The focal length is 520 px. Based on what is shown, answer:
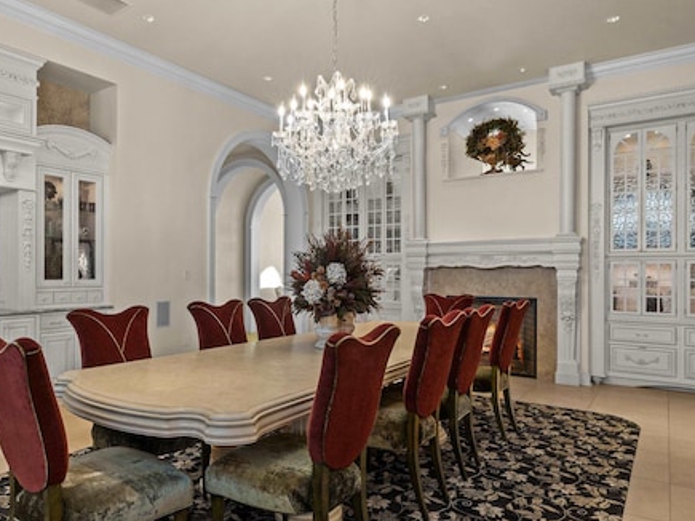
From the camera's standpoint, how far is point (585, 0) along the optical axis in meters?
4.42

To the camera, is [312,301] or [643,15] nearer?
[312,301]

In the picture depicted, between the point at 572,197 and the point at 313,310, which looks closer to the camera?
the point at 313,310

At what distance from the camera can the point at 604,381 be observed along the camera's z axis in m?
5.86

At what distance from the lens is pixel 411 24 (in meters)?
4.69

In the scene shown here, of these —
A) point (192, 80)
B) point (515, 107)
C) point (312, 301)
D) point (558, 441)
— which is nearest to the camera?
point (312, 301)

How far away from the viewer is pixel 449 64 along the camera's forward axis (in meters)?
5.64

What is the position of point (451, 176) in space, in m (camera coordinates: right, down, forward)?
(1.28, -1.05, 6.80)

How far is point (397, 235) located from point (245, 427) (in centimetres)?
560

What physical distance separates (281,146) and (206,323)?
1581 millimetres

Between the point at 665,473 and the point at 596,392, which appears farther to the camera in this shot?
the point at 596,392

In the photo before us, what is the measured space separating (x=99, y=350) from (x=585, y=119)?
214 inches

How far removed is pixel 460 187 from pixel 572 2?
249 centimetres

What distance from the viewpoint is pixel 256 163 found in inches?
299

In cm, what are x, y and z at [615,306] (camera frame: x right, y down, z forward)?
(281, 49, 587)

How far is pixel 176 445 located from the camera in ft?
7.92

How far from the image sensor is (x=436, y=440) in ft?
8.98

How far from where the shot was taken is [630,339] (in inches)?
227

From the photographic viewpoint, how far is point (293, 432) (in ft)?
7.95

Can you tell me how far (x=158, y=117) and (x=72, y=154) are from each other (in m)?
1.10

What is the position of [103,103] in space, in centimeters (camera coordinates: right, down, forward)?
(-241, -155, 491)

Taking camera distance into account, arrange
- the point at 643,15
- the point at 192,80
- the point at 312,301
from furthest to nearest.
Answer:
the point at 192,80, the point at 643,15, the point at 312,301

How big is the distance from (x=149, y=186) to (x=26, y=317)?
1.80 metres
